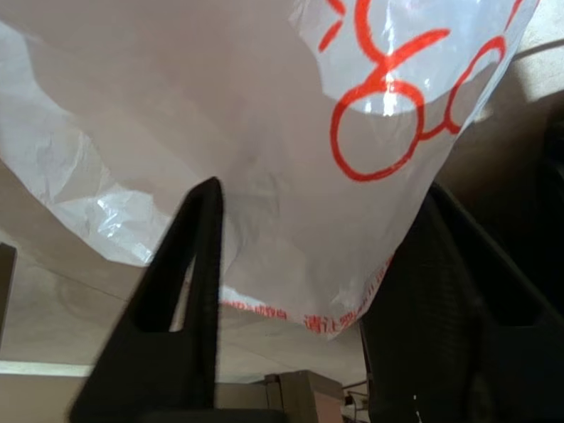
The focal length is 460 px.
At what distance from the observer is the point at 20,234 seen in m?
0.418

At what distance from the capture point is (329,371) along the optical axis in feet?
3.097

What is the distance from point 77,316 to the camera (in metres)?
0.601

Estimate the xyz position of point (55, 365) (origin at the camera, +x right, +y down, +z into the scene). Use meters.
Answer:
(-0.364, 0.246, 0.735)

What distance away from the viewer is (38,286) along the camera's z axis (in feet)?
1.680

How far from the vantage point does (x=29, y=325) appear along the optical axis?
23.47 inches

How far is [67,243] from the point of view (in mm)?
451

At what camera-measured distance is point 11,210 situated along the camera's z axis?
384mm

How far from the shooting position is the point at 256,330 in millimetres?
679

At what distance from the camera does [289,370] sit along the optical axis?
35.42 inches
